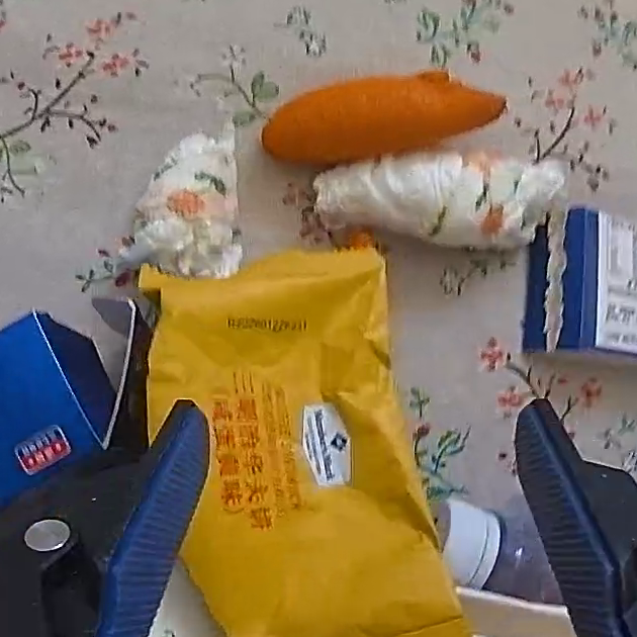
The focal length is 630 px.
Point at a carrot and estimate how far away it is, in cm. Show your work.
Pixel: (368, 117)
Opposite edges: (262, 137), (495, 94)
Span in pixels = sqrt((495 - 262)**2 + (137 - 94)**2) = 237 px
True span ~ 8.4 cm
Depth = focal length * true span / span in pixels = 630 * 8.4 / 237 = 22.3 cm
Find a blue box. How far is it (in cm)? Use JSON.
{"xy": [610, 286], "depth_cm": 22.6}
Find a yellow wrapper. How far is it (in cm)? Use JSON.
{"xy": [312, 546], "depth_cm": 15.1}
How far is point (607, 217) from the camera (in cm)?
23.4
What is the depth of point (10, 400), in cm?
13.5
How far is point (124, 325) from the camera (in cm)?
16.2
